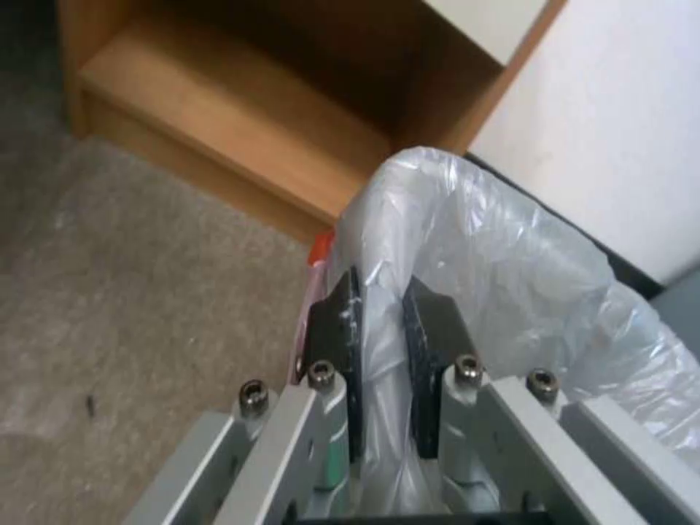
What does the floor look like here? It is a dull grey-brown floor with a speckled look.
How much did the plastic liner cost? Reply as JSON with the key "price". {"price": "can't tell from the photo"}
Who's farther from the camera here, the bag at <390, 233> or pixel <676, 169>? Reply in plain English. Of the bag at <390, 233> and pixel <676, 169>, the more remote from the camera is pixel <676, 169>.
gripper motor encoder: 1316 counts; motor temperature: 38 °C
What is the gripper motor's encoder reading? 1316 counts
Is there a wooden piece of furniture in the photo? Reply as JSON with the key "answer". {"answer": "yes"}
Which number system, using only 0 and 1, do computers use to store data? Binary
